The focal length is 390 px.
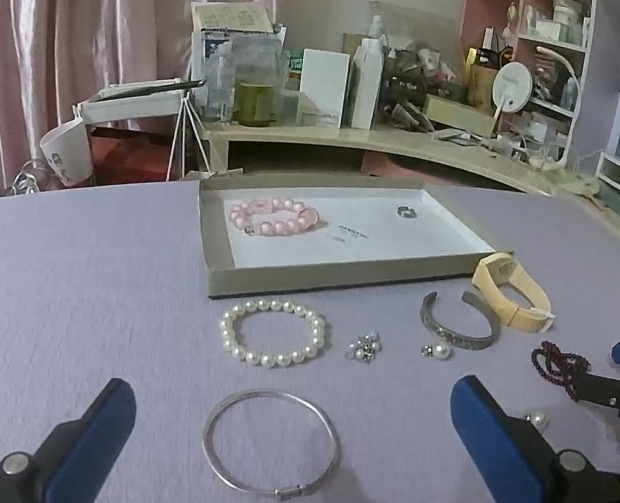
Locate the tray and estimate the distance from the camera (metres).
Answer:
(334, 278), 0.302 metres

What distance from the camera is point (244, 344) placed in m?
0.246

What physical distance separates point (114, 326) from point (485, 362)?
0.884 feet

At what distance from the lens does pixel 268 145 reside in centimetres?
90.1

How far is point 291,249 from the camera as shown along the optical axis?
356mm

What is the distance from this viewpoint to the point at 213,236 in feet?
1.170

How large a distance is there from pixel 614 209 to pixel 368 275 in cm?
84.5

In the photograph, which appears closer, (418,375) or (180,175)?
(418,375)

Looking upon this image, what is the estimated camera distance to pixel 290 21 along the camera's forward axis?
3.350 feet

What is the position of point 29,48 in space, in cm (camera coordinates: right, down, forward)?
(-72.5, -55.6, 70.3)

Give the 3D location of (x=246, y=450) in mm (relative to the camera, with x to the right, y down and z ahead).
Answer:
(-32, 103, 179)

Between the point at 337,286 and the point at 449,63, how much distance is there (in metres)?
1.204

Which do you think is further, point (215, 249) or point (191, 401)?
point (215, 249)

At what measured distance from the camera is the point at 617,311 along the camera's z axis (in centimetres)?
33.2

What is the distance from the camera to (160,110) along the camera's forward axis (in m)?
0.652

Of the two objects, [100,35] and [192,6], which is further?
[100,35]

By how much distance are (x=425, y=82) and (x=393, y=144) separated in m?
0.425

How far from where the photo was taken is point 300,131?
0.823 meters
